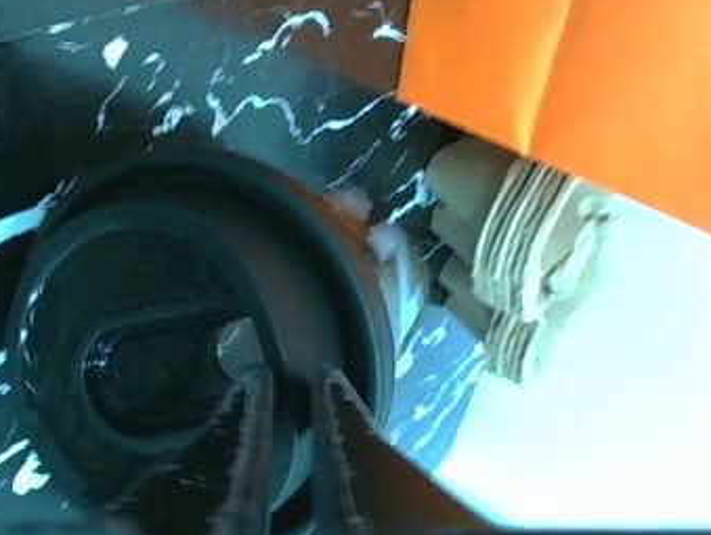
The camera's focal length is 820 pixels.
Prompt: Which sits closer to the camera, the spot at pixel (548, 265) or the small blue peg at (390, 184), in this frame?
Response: not in view

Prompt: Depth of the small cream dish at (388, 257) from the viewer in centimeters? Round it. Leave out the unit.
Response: small cream dish not found

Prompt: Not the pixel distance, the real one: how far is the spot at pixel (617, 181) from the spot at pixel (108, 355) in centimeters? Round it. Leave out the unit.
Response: 18

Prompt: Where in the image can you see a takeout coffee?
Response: (120, 322)

